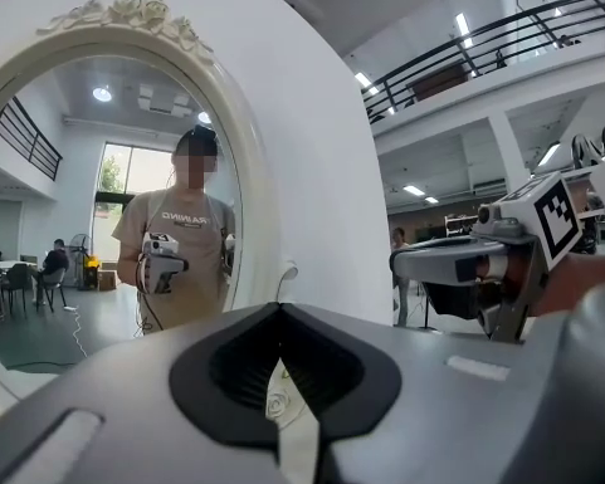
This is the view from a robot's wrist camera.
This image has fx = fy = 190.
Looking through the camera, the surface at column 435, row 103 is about 5.8 feet away.
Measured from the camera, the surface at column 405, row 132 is 7.3 feet away.
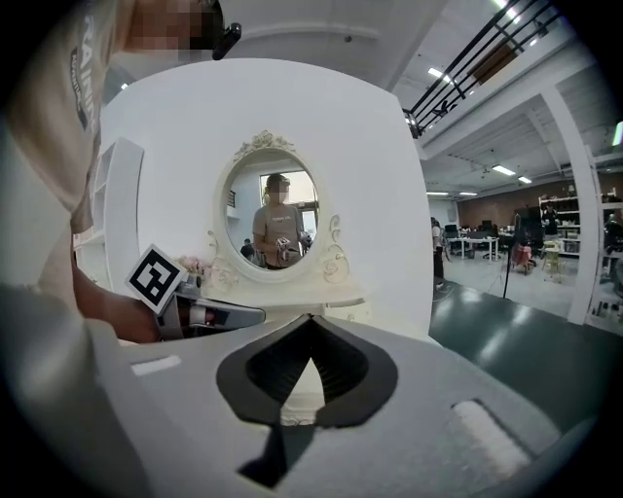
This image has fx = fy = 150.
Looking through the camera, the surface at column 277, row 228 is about 2.2 feet away.
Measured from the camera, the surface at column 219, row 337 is 0.2 feet away.
